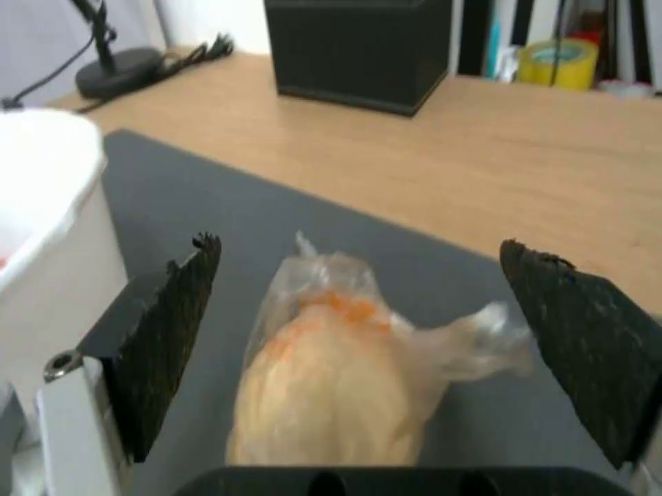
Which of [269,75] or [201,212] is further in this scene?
[269,75]

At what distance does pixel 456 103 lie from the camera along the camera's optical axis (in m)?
0.38

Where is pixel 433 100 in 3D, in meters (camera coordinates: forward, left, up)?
(0.396, -0.120, 0.131)

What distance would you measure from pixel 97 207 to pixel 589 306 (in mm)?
203

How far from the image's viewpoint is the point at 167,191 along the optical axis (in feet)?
1.09

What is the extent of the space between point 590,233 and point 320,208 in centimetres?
19.2

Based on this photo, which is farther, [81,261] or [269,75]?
[269,75]

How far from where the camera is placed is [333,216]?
0.27 meters

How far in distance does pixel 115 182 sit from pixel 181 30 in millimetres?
489

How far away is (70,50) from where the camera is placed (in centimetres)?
83.3

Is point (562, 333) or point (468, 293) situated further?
point (468, 293)

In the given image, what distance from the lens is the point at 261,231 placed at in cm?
27.0

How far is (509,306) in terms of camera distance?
19.1 centimetres

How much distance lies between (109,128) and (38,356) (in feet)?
1.36

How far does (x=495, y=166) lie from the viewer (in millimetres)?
290

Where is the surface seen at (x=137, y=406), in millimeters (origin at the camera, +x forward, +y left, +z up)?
(76, 44, -27)

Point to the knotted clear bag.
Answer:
(338, 373)

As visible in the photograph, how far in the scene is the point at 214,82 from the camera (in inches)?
21.38
